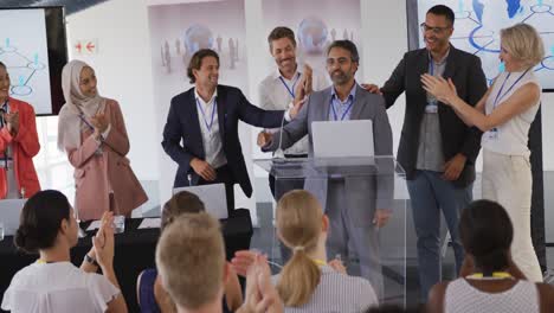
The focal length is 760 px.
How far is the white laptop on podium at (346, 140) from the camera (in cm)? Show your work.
Opposite edges: (312, 142), (373, 142)
True size ≈ 29.5 cm
Size in the image = 373 − 312 = 61 px
Depth = focal length × true size ÷ size in the image = 760 × 29.5 ÷ 61 = 367.5 cm
